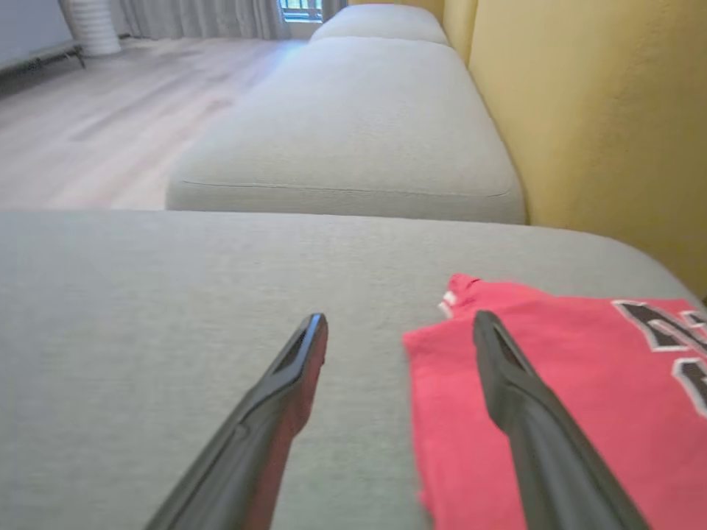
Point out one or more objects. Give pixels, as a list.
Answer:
- red garment [586, 427]

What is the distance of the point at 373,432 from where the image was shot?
19.8cm

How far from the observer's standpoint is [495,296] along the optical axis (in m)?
0.225

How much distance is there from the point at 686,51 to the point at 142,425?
556mm

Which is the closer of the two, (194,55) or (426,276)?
(426,276)

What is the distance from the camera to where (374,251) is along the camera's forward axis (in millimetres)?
338

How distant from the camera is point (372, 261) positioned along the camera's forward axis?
0.323 metres

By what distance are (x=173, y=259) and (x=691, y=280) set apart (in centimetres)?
68.5

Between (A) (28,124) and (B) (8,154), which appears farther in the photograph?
(A) (28,124)

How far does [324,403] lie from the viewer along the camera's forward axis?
0.697 feet

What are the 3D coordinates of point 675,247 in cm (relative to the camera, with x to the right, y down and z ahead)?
(44.9, -2.7, 45.4)

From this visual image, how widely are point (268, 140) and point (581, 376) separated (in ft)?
1.807

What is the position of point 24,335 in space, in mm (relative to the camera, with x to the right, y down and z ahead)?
(-224, 48, 261)

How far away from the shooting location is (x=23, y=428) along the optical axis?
0.208 m

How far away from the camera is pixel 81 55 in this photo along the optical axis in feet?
8.506

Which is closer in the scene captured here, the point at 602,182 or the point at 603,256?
the point at 603,256

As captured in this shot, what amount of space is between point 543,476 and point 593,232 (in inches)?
20.05

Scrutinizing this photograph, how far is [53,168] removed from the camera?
1.410 m
